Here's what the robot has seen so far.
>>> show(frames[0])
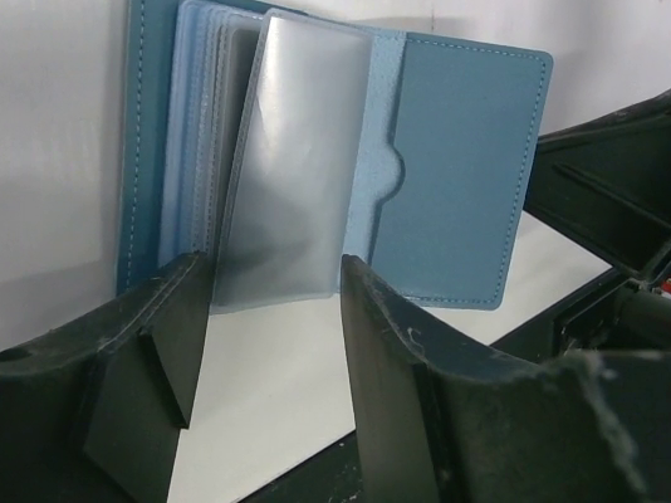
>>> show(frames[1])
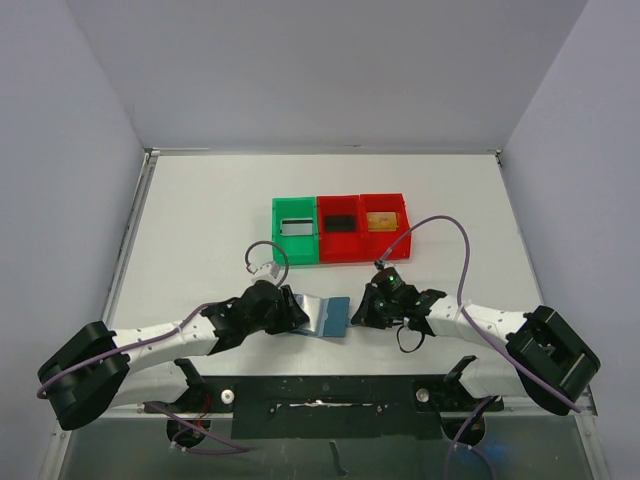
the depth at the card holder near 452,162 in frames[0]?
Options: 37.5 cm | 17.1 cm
17.1 cm
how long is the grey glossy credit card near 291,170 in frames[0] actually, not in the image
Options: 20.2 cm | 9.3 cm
9.3 cm
